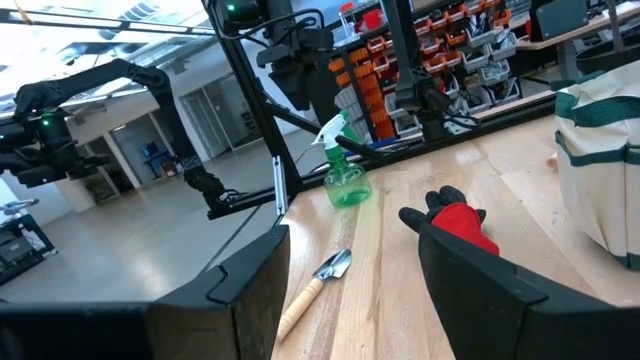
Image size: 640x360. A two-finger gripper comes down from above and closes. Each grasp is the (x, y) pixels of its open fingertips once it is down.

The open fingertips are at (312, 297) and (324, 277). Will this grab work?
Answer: No

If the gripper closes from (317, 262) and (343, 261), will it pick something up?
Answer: No

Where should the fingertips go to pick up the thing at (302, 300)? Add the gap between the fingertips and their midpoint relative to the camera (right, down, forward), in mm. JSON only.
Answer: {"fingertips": [[295, 294], [333, 293]], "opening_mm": 58, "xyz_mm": [-10, 144, 412]}

